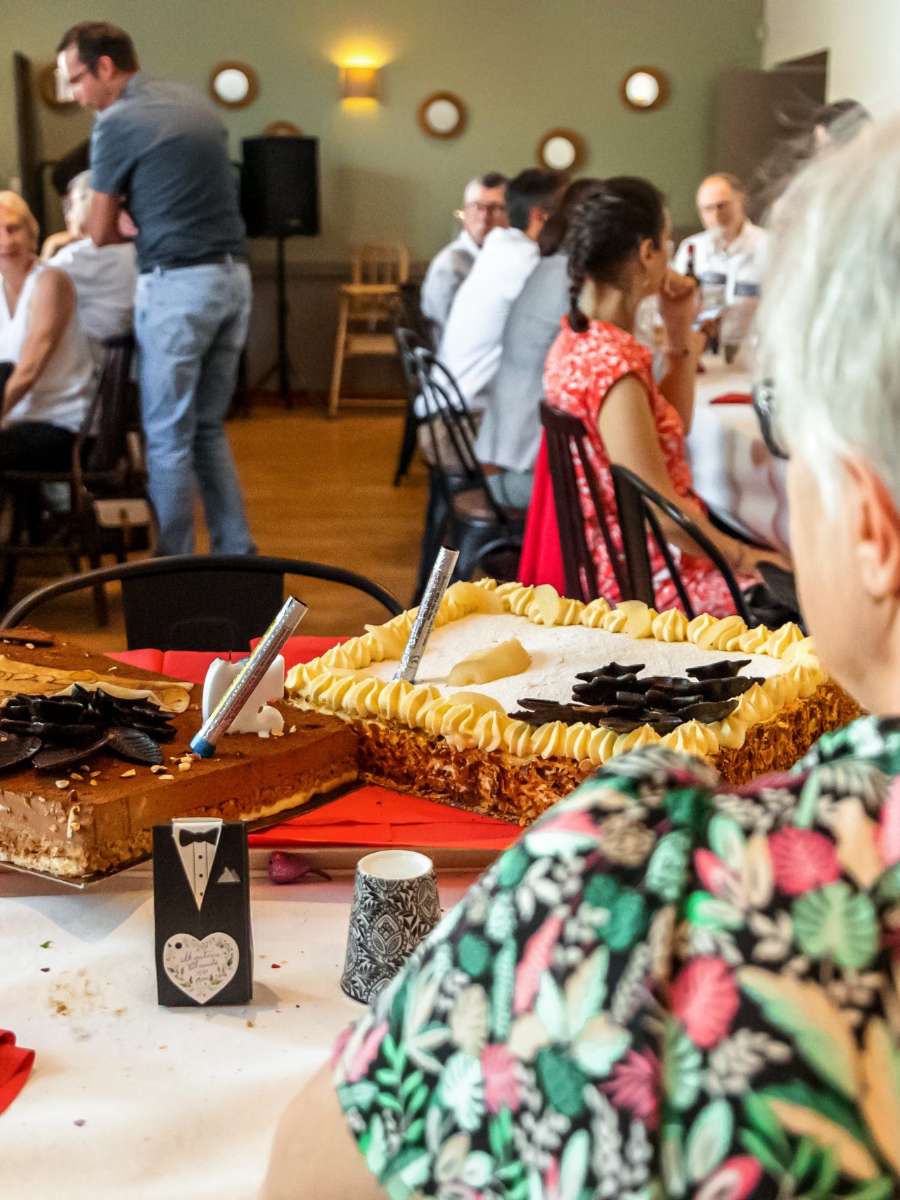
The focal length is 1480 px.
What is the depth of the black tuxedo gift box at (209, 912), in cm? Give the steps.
Endpoints: (198, 817), (204, 1005)
Actual span ≈ 14.7 cm
Apparent span = √((204 − 198)² + (1005 − 817)²) = 188 px
Distance = focal length × actual span / apparent span = 1480 × 14.7 / 188 = 115.7 cm
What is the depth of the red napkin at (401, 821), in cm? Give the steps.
Endpoints: (252, 833), (517, 835)
Actual span ≈ 26.4 cm
Apparent span = √((517 − 252)² + (835 − 833)²) = 265 px
Distance = focal length × actual span / apparent span = 1480 × 26.4 / 265 = 147.4 cm
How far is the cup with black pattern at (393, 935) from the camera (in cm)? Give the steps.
Endpoints: (390, 849), (369, 1003)
Actual span ≈ 12.1 cm
Apparent span = √((390 − 369)² + (1003 − 849)²) = 155 px
Distance = focal length × actual span / apparent span = 1480 × 12.1 / 155 = 115.5 cm
